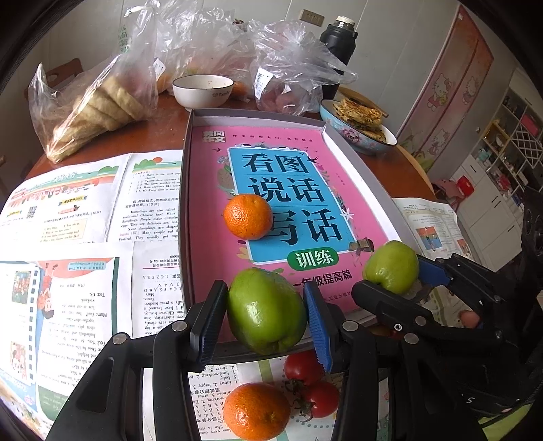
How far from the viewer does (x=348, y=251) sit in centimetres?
19.7

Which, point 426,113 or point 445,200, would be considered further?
point 445,200

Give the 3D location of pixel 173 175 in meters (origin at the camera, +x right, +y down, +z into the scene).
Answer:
(-0.108, -0.066, 0.219)

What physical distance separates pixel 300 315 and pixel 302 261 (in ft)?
0.258

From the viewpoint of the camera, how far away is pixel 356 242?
20.6 cm

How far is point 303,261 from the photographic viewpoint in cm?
17.8

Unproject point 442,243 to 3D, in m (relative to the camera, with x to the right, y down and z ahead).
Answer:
(0.303, 0.020, 0.269)

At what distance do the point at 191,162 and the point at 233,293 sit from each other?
0.176 meters

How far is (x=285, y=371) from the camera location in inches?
4.65

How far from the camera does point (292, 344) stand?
101 millimetres

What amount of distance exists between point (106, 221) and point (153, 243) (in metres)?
0.064

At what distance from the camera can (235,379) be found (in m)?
0.119

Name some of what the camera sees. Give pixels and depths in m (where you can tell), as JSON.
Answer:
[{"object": "green fruit", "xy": [266, 310], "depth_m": 0.094}, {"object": "pink cartoon-cat panel", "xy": [451, 88]}]

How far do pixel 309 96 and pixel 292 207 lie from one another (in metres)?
0.279

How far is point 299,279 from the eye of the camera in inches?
6.57

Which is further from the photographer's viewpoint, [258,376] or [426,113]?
[426,113]

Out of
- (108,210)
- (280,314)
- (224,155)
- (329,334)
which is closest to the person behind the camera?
(329,334)

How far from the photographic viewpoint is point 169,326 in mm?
75
